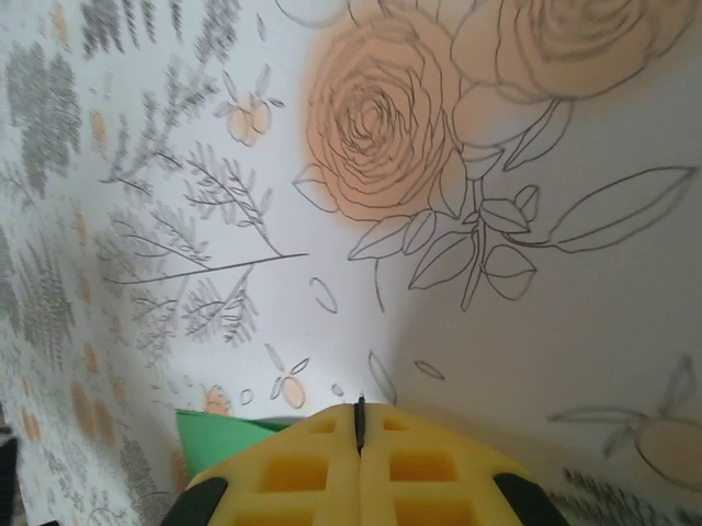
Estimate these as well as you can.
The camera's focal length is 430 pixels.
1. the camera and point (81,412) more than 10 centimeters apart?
yes
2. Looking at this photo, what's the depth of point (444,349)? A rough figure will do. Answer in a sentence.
It's about 9 centimeters away.
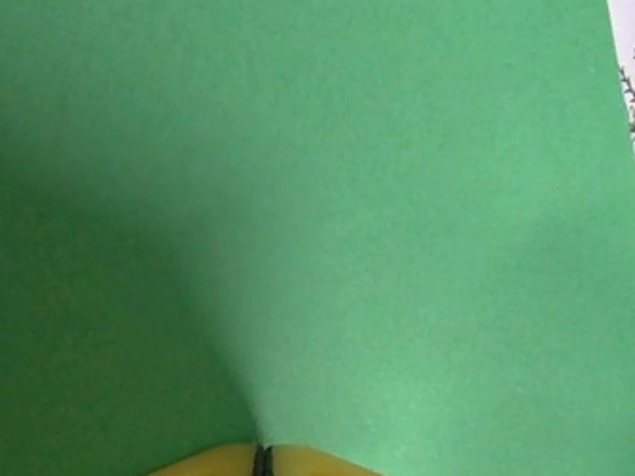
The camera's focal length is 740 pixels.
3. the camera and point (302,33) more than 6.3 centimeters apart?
yes
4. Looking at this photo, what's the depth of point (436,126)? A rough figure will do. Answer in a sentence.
It's about 10 centimeters away.
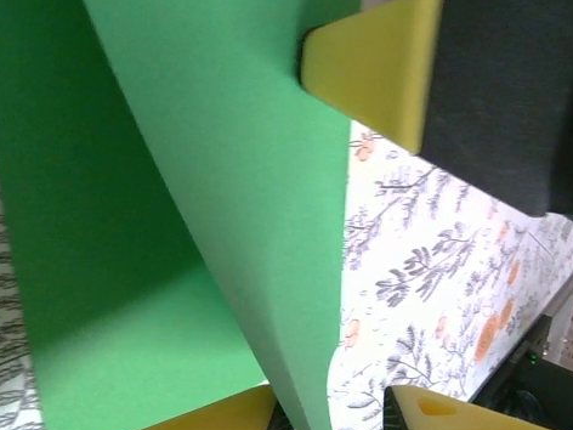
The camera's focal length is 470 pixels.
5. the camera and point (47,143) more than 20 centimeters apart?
no
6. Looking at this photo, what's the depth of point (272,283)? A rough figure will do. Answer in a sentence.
It's about 14 centimeters away.
